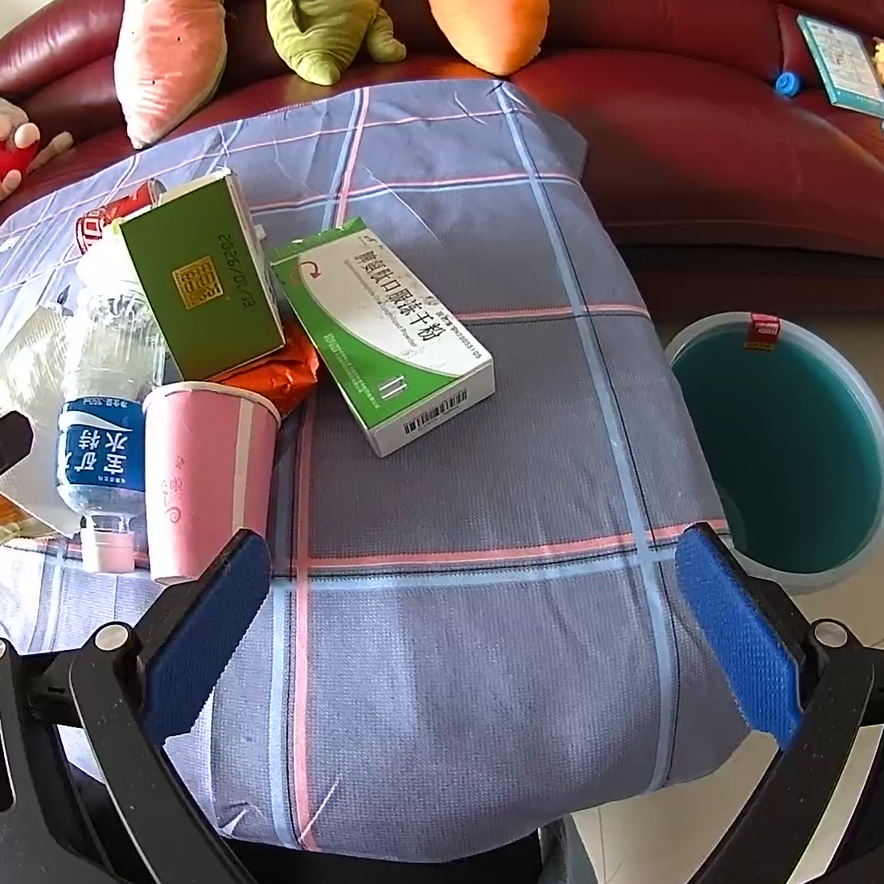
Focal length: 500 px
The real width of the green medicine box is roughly 0.070 meters.
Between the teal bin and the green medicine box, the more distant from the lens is the teal bin.
